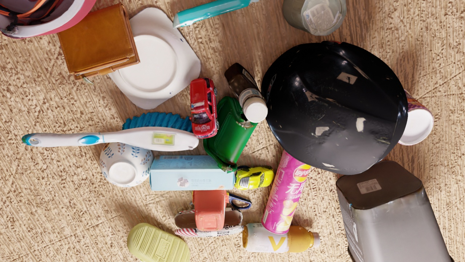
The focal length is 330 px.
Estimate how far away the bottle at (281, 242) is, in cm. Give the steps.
Endpoints: (242, 237), (319, 239)
Actual span ≈ 19.2 cm
Span in pixels = √((319 - 242)² + (239 - 237)²) = 77 px
Distance = focal length × actual span / span in pixels = 330 × 19.2 / 77 = 82.3 cm
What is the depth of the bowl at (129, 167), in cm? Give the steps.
Endpoints: (99, 159), (153, 159)
Actual span ≈ 11.5 cm
Span in pixels = 153 - 99 = 54 px
Distance = focal length × actual span / span in pixels = 330 × 11.5 / 54 = 70.3 cm
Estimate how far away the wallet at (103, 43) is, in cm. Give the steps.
Endpoints: (64, 56), (132, 34)
Actual span ≈ 12.7 cm
Span in pixels = √((132 - 64)² + (56 - 34)²) = 71 px
Distance = focal length × actual span / span in pixels = 330 × 12.7 / 71 = 59.0 cm
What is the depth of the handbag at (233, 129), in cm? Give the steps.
Endpoints: (238, 102), (213, 158)
Actual span ≈ 12.3 cm
Span in pixels = √((238 - 213)² + (158 - 102)²) = 61 px
Distance = focal length × actual span / span in pixels = 330 × 12.3 / 61 = 66.5 cm
